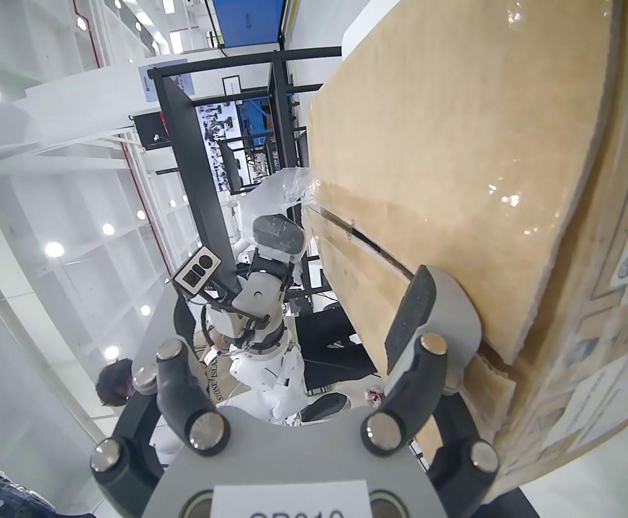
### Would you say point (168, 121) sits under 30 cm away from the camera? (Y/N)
N

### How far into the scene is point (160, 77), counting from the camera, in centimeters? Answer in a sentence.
Relative to the camera, point (160, 77) sits at a depth of 61.2 cm.

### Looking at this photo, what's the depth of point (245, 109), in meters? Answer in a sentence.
Seen from the camera, point (245, 109) lies at a depth of 3.035 m.

